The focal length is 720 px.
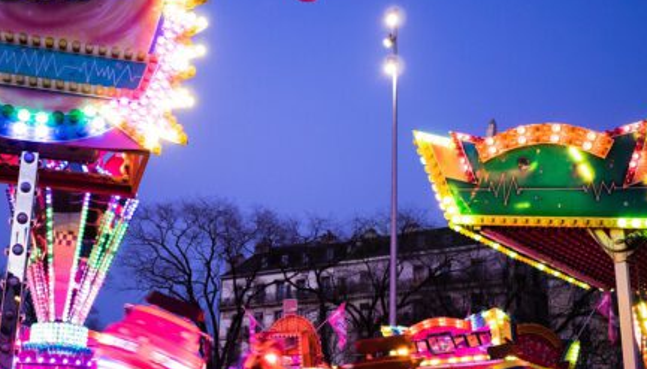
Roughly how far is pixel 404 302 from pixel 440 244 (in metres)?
8.29

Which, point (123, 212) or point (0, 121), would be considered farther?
point (123, 212)

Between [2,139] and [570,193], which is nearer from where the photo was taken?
[2,139]

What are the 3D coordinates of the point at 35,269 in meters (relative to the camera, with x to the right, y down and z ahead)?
(-7.33, 2.17, 17.93)

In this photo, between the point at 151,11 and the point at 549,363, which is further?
the point at 549,363

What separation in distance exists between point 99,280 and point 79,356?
2.22m

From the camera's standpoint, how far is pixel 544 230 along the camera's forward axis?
10.4 metres

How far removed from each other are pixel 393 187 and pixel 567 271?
7505 millimetres

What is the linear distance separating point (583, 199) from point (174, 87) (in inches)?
226

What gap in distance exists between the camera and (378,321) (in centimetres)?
3595

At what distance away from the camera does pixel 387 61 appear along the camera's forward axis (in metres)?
20.6

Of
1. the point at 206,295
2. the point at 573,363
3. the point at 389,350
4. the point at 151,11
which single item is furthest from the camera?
the point at 206,295

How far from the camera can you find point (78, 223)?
18.3 metres

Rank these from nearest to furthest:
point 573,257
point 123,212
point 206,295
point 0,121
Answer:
point 0,121
point 573,257
point 123,212
point 206,295

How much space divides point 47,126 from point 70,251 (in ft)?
43.7

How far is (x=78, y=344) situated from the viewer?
56.6ft

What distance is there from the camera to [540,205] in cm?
991

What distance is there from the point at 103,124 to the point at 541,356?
1108 centimetres

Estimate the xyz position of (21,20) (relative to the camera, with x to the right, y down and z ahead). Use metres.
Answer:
(-2.78, -1.51, 6.49)

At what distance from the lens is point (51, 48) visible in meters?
6.33

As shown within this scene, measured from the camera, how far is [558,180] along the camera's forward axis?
9.87m

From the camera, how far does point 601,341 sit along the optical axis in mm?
38630

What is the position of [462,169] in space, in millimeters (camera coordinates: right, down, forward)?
(1945, -209, 10314)
